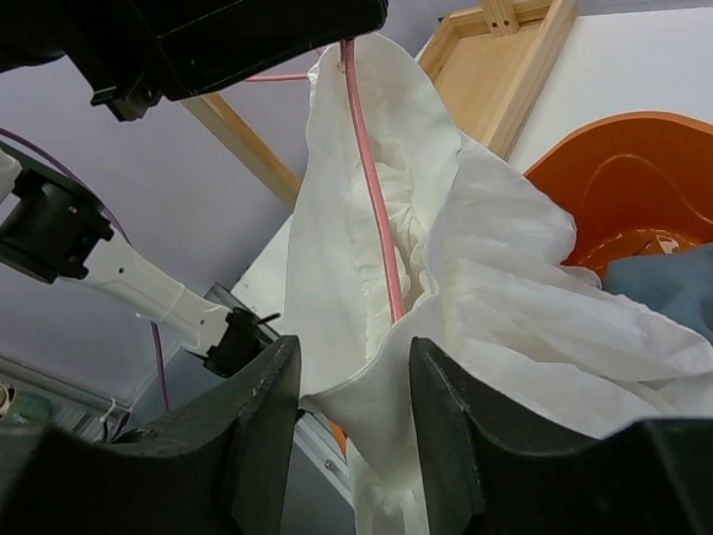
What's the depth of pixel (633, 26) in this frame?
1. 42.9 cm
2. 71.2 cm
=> 2
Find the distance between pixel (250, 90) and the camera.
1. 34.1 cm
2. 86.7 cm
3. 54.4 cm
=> 2
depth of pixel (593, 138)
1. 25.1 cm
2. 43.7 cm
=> 2
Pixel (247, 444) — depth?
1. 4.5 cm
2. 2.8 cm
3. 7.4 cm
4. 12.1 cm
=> 3
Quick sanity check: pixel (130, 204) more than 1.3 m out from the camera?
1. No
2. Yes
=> 1
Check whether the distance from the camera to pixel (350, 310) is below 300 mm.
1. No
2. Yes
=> 2
